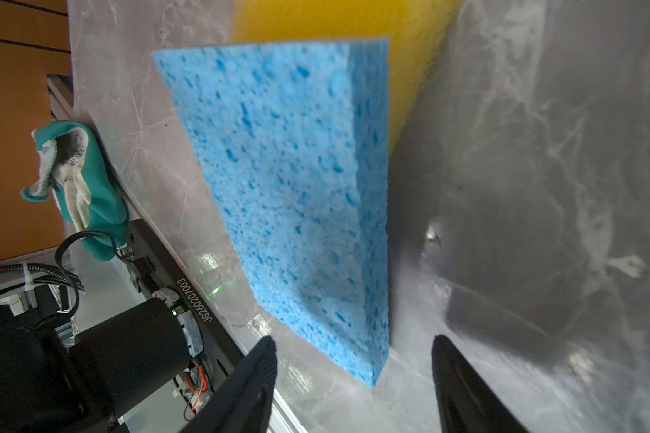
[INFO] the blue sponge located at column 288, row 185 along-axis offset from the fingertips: 5 mm.
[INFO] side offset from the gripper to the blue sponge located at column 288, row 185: 17 mm to the left.
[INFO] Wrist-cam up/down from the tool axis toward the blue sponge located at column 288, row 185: Up.
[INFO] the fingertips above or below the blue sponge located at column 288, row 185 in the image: Below.
